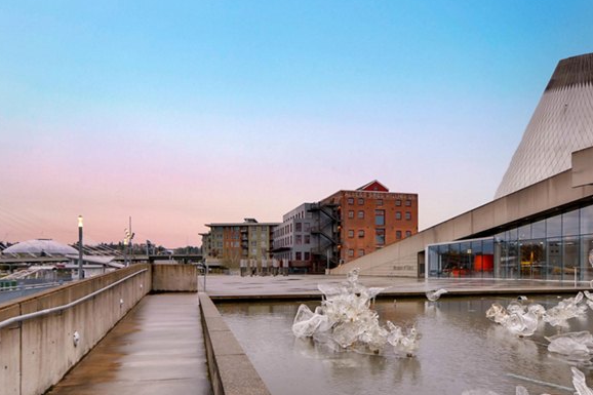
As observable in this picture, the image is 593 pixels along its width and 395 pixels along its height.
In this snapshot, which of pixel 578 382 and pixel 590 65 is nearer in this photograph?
pixel 578 382

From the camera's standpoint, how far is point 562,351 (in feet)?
32.6

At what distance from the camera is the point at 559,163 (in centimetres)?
6306

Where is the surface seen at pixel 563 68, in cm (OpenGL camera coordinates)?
(3728, 1803, -7643)

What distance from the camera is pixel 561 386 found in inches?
302

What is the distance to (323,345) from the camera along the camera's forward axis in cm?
1102

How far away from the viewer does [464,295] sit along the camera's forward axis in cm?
2312

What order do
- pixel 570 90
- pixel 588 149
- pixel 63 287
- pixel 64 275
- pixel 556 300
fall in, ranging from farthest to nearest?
pixel 570 90 > pixel 64 275 > pixel 588 149 > pixel 556 300 > pixel 63 287

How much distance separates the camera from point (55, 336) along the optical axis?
6430 millimetres

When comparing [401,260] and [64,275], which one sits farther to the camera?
[401,260]

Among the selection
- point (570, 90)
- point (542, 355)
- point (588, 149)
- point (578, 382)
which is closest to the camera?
point (578, 382)

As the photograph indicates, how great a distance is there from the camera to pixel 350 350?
34.1ft

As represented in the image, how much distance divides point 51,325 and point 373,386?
14.0 ft

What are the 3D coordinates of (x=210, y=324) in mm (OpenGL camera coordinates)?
(-1454, -2161, -9345)

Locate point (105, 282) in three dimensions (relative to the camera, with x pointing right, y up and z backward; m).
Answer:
(-3.67, -1.63, -10.57)

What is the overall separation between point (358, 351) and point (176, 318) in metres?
5.39

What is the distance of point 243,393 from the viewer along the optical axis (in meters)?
4.68

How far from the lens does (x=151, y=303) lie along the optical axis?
18.4 meters

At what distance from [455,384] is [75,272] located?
37.3 meters

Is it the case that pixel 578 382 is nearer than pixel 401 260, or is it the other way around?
pixel 578 382

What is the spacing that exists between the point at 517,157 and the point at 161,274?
57.3 m

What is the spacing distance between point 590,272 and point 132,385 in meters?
35.3

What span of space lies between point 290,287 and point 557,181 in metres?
20.8
